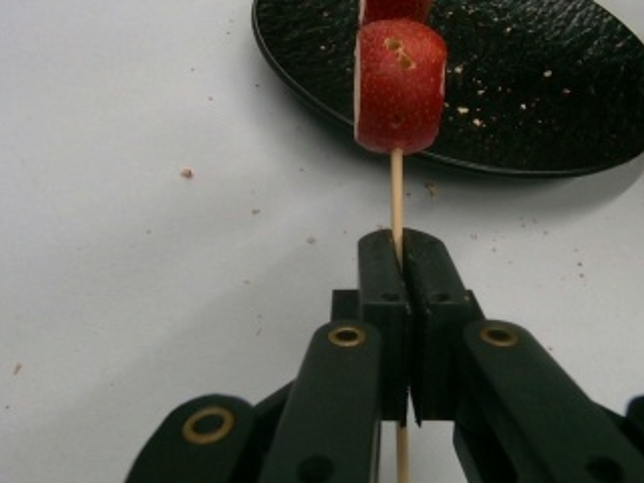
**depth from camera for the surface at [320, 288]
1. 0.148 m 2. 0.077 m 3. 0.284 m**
1

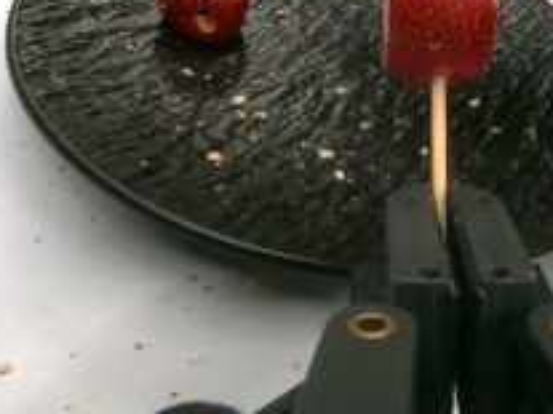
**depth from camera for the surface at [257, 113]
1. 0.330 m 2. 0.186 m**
2

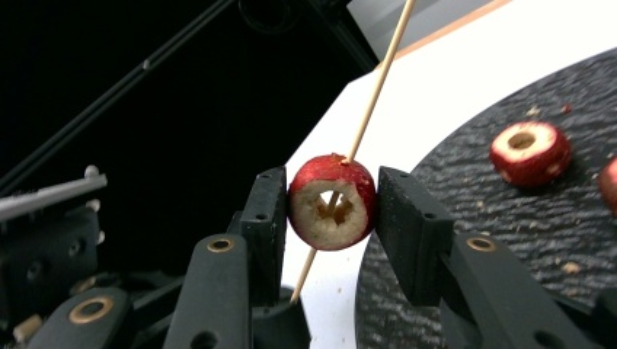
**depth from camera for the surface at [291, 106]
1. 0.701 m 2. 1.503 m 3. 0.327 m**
2

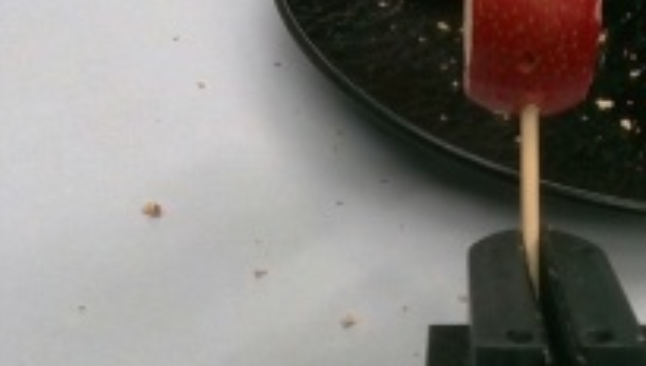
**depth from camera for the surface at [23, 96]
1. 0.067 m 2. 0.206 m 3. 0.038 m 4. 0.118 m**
2

